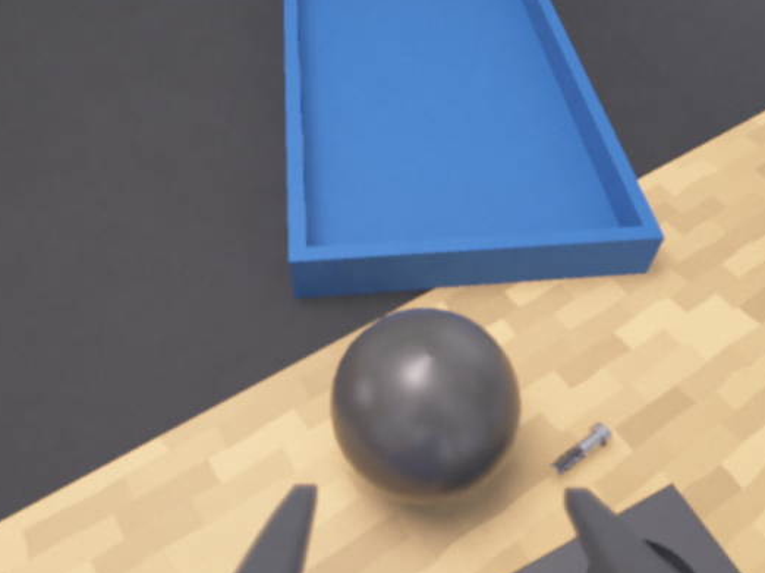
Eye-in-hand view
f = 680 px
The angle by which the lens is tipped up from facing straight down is 37°.
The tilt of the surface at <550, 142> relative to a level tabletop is 0°.
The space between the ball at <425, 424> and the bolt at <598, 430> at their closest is 20 millimeters.
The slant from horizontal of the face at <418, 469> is 64°.
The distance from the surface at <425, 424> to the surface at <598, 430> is 77 millimeters.
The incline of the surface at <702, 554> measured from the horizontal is 0°.
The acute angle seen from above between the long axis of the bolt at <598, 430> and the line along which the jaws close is 37°.
